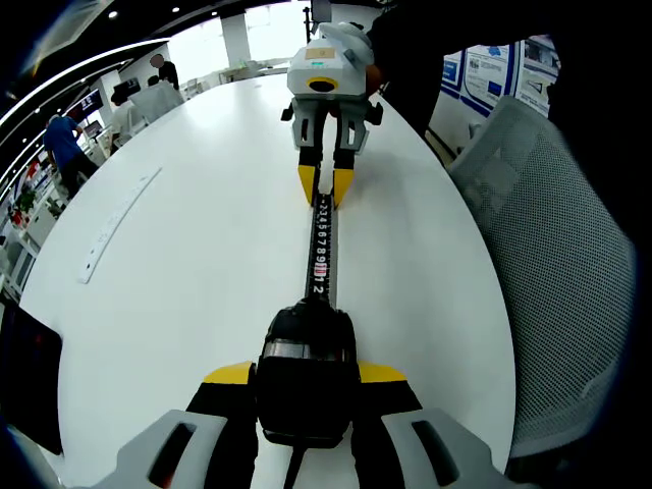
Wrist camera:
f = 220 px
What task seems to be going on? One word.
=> Measuring
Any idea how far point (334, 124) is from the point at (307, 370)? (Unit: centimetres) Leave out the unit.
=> 48.4
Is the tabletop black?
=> No, it's white.
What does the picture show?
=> A gripper with yellow-tipped fingers holds a black tape measure over a white table while another similar gripper holds the end of its extended tape, with an office-like room behind.
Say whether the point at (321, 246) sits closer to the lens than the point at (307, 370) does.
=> no
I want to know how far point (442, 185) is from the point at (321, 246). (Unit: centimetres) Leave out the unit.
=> 23.2
